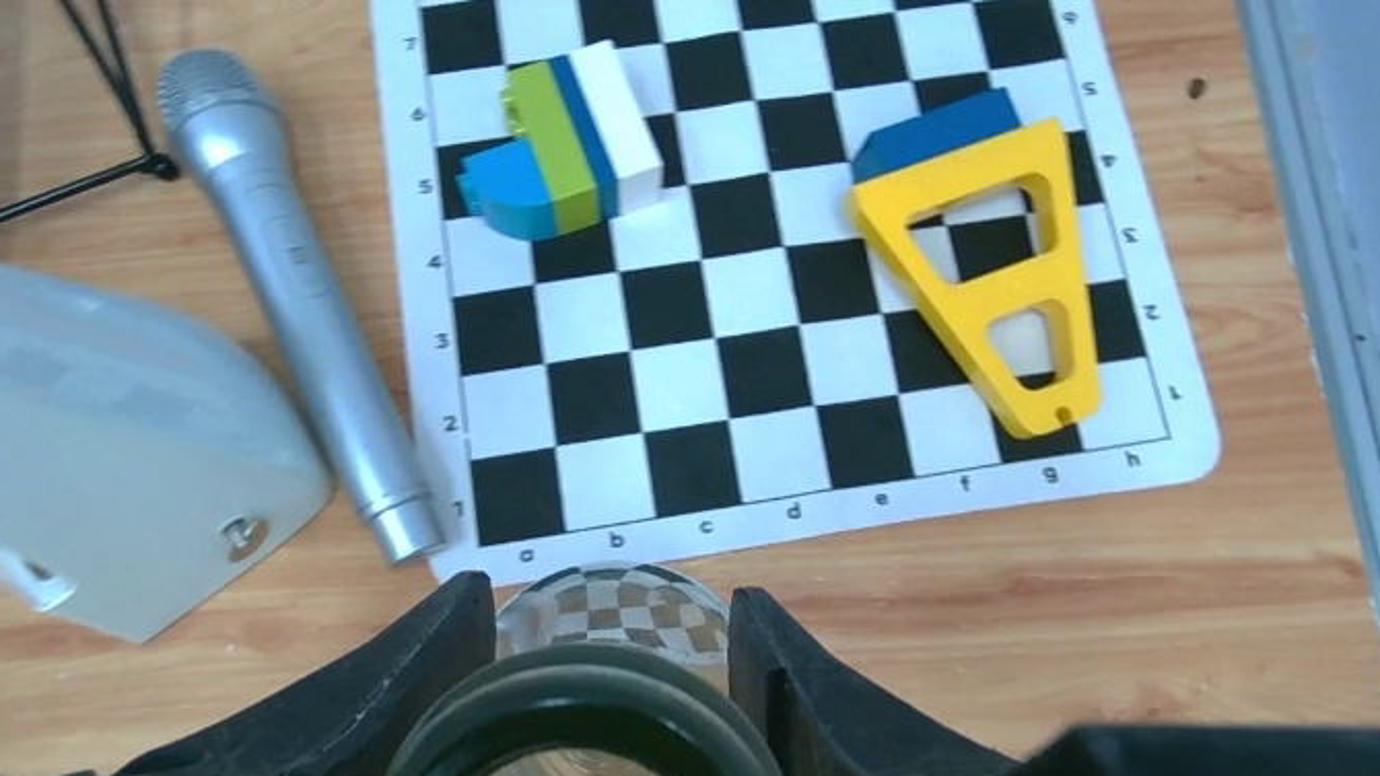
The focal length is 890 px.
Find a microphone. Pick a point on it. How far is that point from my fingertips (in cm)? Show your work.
Where the fingertips would meet: at (608, 596), depth ≈ 14.9 cm
Microphone: at (219, 108), depth ≈ 35.7 cm
Forward = object depth - fingertip depth = 35.7 - 14.9 = 20.8 cm
Right of the fingertips ≈ -16.7 cm
Down from the fingertips ≈ -17.3 cm
Distance = √(forward² + right² + down²) = √(20.8² + (-16.7)² + (-17.3)²) = 31.8 cm
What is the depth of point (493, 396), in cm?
37.9
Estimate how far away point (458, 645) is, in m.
0.124
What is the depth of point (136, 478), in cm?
27.6
